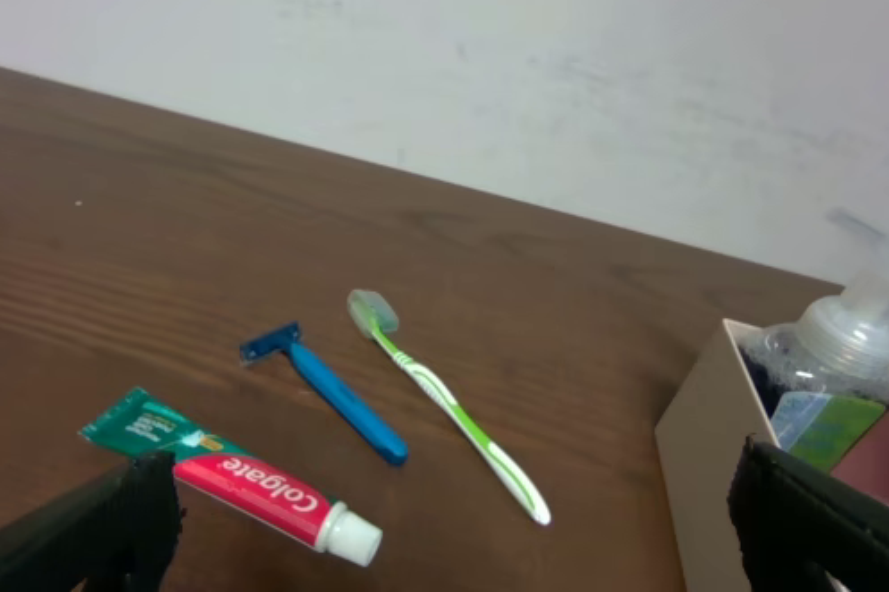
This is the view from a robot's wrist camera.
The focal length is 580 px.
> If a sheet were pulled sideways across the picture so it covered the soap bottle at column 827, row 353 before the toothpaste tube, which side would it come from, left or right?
right
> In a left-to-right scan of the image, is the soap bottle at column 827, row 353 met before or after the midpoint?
after
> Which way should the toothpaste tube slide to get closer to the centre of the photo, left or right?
right
